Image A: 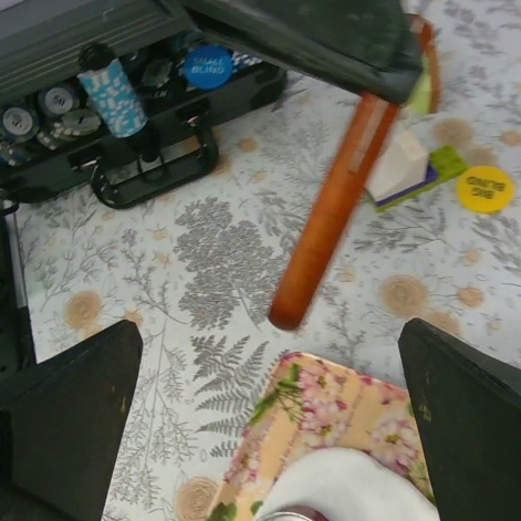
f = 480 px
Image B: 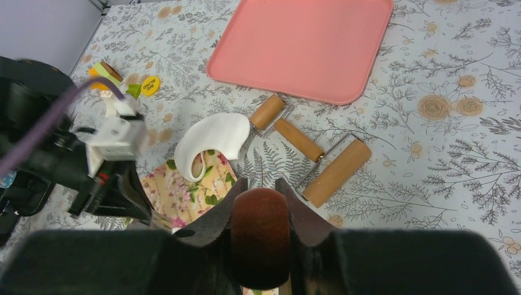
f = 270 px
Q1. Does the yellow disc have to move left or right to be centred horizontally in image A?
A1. left

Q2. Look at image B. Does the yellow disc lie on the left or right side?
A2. left

